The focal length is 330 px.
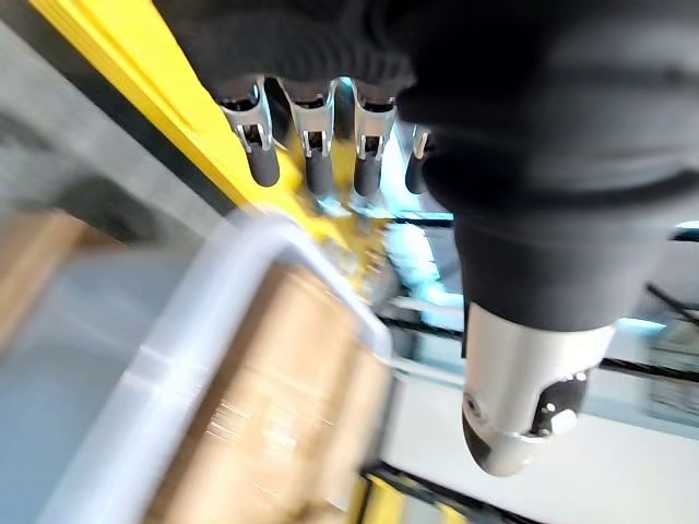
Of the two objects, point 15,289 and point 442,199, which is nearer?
point 442,199

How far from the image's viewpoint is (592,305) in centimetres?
7.3

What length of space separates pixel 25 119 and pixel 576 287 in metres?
0.63

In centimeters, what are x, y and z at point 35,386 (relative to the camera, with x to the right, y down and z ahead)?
(-23.3, 8.3, 23.6)

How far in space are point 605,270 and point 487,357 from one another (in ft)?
0.15

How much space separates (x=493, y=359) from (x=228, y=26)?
0.11 metres

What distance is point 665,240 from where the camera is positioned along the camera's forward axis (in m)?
0.07

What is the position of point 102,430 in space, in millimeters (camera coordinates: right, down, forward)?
(-142, 88, 183)

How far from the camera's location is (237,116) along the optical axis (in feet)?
0.40

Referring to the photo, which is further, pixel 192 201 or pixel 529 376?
pixel 192 201

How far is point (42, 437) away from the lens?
8.09 inches

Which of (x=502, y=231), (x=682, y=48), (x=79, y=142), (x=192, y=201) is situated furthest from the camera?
(x=192, y=201)

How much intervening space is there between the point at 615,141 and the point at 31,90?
64.1cm

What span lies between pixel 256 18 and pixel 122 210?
61.0 cm

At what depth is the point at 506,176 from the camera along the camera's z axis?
5.9 centimetres

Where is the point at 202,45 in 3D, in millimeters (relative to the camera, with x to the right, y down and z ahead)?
(-37, -53, 78)

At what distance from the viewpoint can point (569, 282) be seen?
0.222 ft

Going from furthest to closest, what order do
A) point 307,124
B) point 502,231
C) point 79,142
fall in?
point 79,142 → point 307,124 → point 502,231

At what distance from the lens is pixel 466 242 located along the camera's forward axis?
7.8 centimetres

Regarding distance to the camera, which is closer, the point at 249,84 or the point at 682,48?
the point at 682,48

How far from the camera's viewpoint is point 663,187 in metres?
0.06

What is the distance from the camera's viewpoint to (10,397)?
24.0 cm
